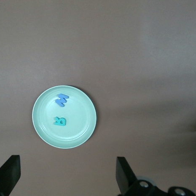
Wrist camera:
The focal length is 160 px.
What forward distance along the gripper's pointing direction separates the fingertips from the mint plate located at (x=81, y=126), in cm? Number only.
35.2
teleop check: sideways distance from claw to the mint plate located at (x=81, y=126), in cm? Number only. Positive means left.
-2.0
